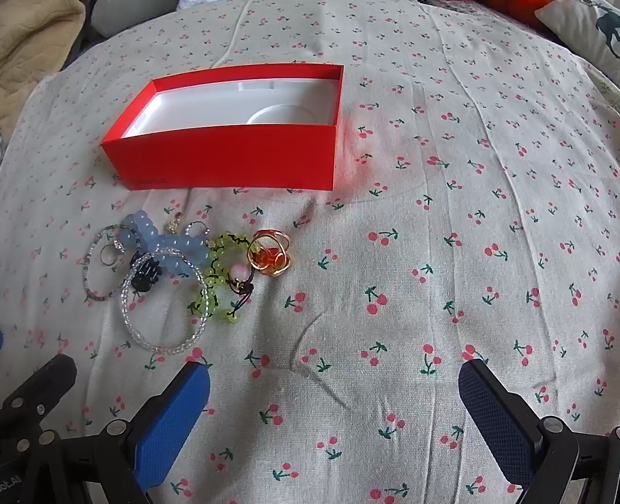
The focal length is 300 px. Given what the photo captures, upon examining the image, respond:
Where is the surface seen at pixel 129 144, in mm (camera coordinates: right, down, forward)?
(-130, -79, 176)

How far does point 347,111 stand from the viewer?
25.2cm

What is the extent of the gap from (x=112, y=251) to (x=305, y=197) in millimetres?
153

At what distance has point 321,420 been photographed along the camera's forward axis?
0.123 meters

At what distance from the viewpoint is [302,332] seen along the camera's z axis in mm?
152

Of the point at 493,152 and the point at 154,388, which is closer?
the point at 154,388

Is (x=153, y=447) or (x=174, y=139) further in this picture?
(x=174, y=139)

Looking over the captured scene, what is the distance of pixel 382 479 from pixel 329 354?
0.230 feet

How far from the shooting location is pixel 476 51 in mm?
312

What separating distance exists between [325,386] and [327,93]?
0.203m

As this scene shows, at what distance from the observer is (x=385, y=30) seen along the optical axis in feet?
1.068

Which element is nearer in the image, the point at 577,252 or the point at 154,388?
the point at 154,388

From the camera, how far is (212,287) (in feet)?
0.570

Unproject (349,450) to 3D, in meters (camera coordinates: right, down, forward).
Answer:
(0.017, 0.093, 0.117)

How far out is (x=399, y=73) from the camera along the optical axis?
278 mm

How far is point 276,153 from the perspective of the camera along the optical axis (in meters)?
0.181

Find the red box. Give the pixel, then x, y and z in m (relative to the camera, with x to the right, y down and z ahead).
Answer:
(233, 160), at (-0.052, -0.061, 0.189)
